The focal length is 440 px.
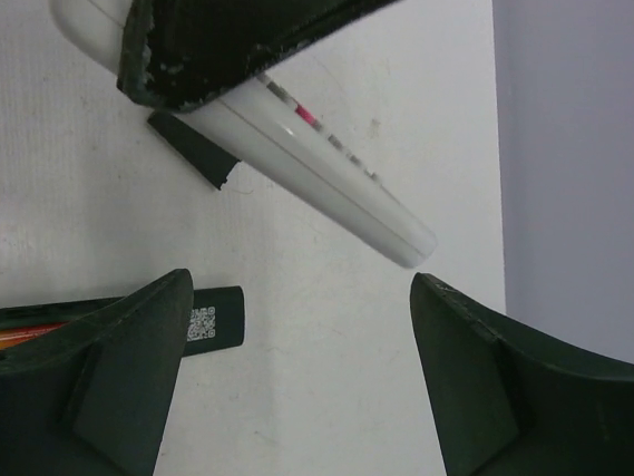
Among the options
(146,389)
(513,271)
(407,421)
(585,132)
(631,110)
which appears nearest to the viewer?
(146,389)

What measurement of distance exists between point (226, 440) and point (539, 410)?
0.868 ft

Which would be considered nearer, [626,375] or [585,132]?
[626,375]

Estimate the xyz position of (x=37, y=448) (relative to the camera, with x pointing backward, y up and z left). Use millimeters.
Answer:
(-65, -32, 42)

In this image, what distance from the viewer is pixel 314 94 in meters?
0.35

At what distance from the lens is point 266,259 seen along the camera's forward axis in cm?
31.4

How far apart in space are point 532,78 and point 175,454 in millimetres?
589

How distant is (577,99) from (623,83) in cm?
4.8

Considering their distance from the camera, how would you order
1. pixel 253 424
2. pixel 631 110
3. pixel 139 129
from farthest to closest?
1. pixel 631 110
2. pixel 253 424
3. pixel 139 129

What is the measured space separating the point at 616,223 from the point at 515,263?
133 millimetres

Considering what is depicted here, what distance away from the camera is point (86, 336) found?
0.289 ft

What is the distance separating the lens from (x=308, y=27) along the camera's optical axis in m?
0.08

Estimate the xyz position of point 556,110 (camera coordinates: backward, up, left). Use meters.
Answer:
(-0.555, 0.161, -0.304)

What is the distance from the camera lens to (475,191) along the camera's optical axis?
1.743ft

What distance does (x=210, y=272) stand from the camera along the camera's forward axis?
0.928 ft

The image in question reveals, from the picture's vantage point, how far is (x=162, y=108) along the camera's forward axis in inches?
3.13

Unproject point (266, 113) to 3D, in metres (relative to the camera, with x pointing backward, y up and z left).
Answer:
(-0.093, 0.027, 0.011)

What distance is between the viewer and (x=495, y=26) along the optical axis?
59.9cm

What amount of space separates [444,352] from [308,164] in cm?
6.0

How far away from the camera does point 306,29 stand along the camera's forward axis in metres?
0.08

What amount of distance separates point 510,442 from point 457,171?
0.46m

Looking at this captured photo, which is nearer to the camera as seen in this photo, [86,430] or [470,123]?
[86,430]

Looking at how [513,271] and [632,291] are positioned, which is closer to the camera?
[632,291]
